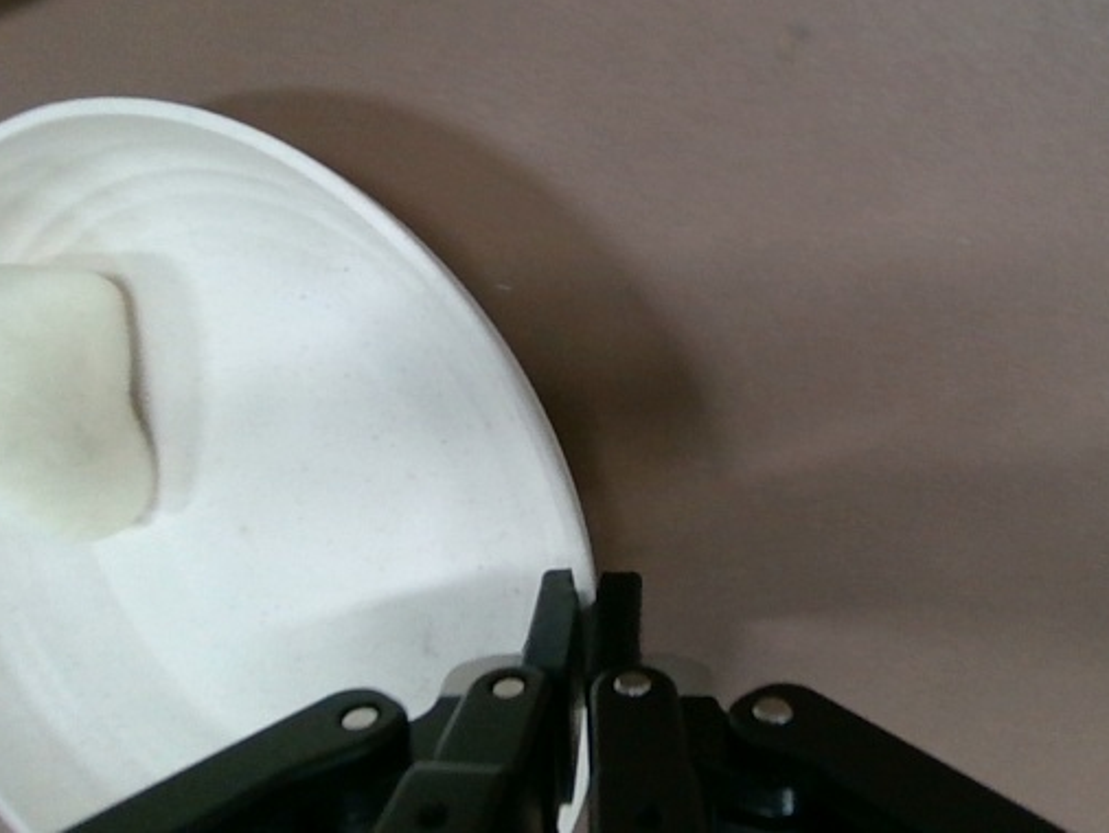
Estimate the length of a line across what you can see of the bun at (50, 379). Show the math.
True span: about 6.3 cm
Edges: (50, 266), (50, 533)
Span in the image = 533 - 266 = 267 px
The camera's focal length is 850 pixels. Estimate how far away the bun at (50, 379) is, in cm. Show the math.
Depth = focal length * true span / span in the image = 850 * 6.3 / 267 = 20.1 cm
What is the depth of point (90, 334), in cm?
19.5
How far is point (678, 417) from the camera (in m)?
0.167
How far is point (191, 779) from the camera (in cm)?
9.8
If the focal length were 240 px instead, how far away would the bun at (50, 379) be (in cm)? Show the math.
Depth = focal length * true span / span in the image = 240 * 6.3 / 267 = 5.7 cm
